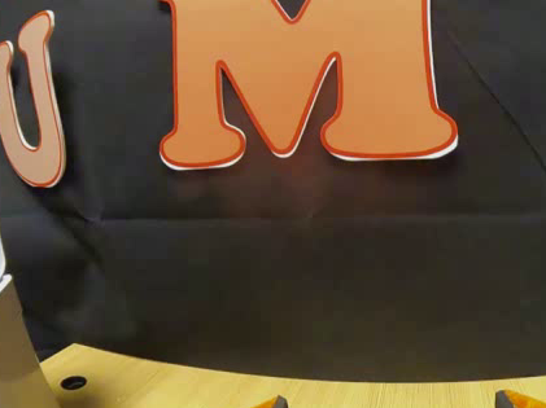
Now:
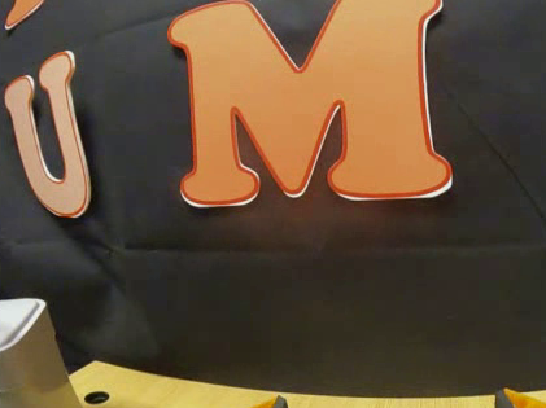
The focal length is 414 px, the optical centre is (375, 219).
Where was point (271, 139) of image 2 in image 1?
[259, 94]
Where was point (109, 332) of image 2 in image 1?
[86, 311]
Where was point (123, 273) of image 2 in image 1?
[100, 247]
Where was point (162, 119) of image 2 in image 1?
[144, 78]
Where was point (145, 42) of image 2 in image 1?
[130, 1]
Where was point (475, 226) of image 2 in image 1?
[481, 192]
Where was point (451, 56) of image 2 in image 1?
[458, 10]
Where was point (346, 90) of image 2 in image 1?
[343, 41]
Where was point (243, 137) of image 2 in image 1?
[228, 93]
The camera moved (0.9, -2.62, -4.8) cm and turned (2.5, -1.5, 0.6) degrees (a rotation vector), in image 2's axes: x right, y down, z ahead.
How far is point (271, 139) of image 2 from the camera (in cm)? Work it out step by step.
Match in image 1: (259, 94)
Lens distortion: too large to triangulate
Estimated depth ≈ 51.5 cm
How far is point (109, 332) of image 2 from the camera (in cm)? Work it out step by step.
Match in image 1: (86, 311)
Lens distortion: too large to triangulate
Estimated depth ≈ 63.8 cm
